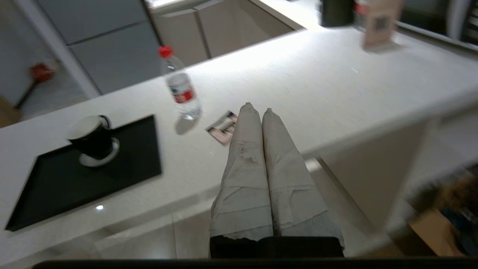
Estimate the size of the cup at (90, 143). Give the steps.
True size ≈ 10.7 cm
Edge pixels: (87, 117), (92, 158)
Apparent size = sqrt((92 - 87)^2 + (158 - 117)^2) = 41 px
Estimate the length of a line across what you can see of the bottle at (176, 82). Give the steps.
True size ≈ 5.9 cm
Edge pixels: (168, 86), (189, 77)
Apparent size = sqrt((189 - 168)^2 + (86 - 77)^2) = 23 px
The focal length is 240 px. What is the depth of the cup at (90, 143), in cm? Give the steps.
Distance from the camera = focal length * true size / apparent size = 240 * 10.7 / 41 = 62.6 cm
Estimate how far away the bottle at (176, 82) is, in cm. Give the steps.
Distance from the camera = focal length * true size / apparent size = 240 * 5.9 / 23 = 61.6 cm
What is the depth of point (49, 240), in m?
0.500
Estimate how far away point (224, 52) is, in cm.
209.8
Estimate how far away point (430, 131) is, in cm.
65.8
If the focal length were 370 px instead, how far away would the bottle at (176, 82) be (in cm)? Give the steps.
Distance from the camera = focal length * true size / apparent size = 370 * 5.9 / 23 = 94.9 cm
